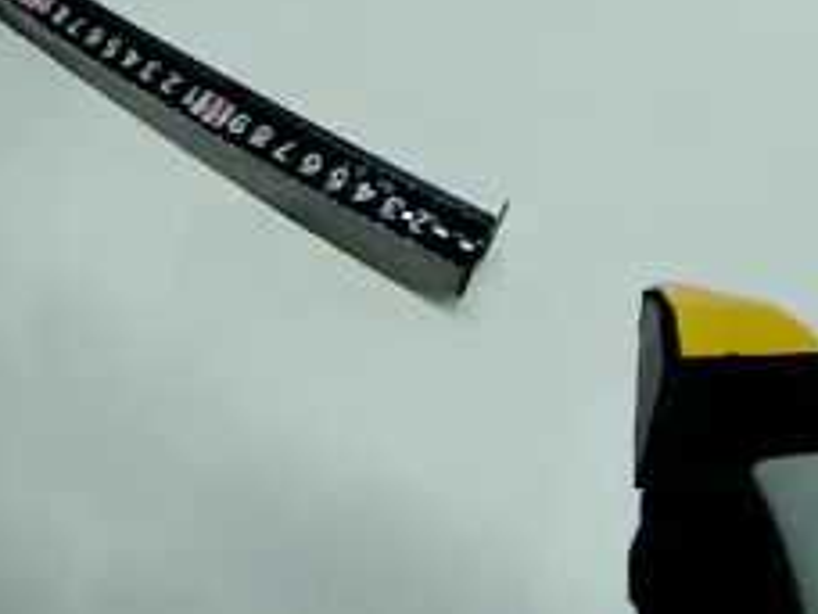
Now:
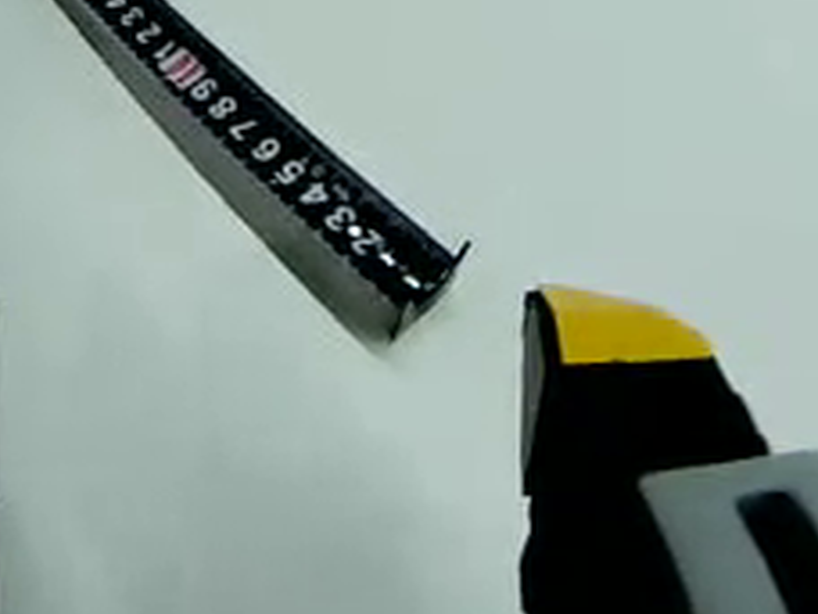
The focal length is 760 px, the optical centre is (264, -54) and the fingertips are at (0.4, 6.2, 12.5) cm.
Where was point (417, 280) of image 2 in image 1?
[469, 242]
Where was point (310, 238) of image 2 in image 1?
[373, 230]
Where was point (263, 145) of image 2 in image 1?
[307, 160]
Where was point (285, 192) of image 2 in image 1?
[339, 197]
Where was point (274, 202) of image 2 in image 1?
[333, 208]
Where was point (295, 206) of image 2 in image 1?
[353, 207]
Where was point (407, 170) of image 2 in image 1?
[428, 153]
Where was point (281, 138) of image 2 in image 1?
[321, 151]
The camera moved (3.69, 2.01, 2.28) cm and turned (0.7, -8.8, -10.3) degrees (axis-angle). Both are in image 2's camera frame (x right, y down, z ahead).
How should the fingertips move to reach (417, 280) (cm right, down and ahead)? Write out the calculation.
Match in image 1: (469, 242)
Lens distortion: significant, but it mostly cancels in the depth
With the camera's turn undone = (469, 242) rotated by (-0.7, 8.8, 10.3) degrees = (540, 312)
Disparity in x = 540 - 417 = 123 px
Pixels from centre = 540 - 264 = 276 px
Depth = (focal length × move right - pixels from centre × move ahead) / disparity = (760 × 3.69 - 276 × 2.28) / 123 = (2804.4 - 629.28) / 123 = 2175.12 / 123 = 17.7 cm
Right of the camera ≈ 3.9 cm
Down from the camera ≈ 8.4 cm
From the fingertips = (right, down, depth) - fingertips = (3.9, 8.4, 17.7) - (0.4, 6.2, 12.5) = (3.5, 2.2, 5.2) cm
If I closed now, would that point be between the fingertips? no
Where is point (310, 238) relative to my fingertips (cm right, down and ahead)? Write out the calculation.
Match in image 1: (373, 230)
Lens distortion: significant, but it mostly cancels in the depth
With the camera's turn undone = (373, 230) rotated by (-0.7, 8.8, 10.3) degrees = (440, 275)
Disparity in x = 440 - 310 = 130 px
Pixels from centre = 440 - 264 = 176 px
Depth = (focal length × move right - pixels from centre × move ahead) / disparity = (760 × 3.69 - 176 × 2.28) / 130 = (2804.4 - 401.28) / 130 = 2403.12 / 130 = 18.5 cm
Right of the camera ≈ 1.2 cm
Down from the camera ≈ 7.5 cm
From the fingertips = (right, down, depth) - fingertips = (1.2, 7.5, 18.5) - (0.4, 6.2, 12.5) = (0.8, 1.3, 6.0) cm
If I closed now, would that point be between the fingertips? no
